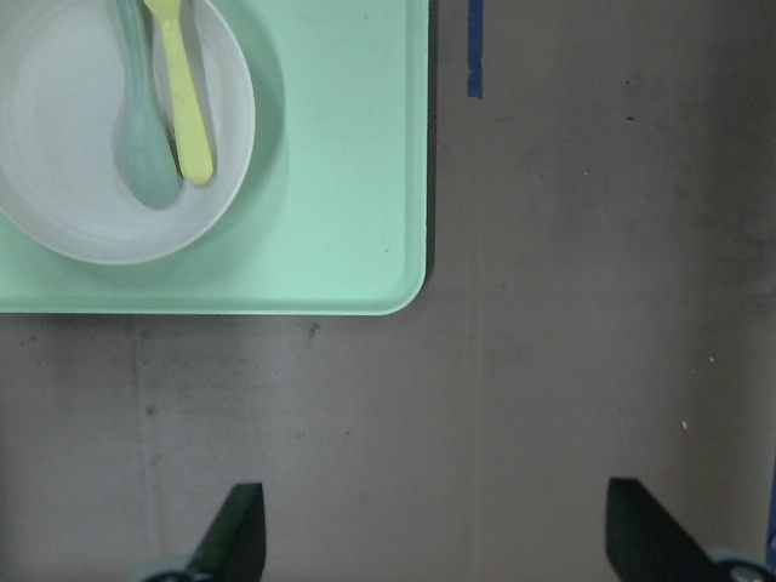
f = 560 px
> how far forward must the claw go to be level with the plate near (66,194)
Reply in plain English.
Estimated 9.7 inches.
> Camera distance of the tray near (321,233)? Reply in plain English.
The camera is 15.8 inches from the tray.
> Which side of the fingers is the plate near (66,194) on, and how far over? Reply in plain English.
Approximately 9.6 inches left.
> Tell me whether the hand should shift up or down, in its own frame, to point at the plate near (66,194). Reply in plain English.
The gripper should go up.
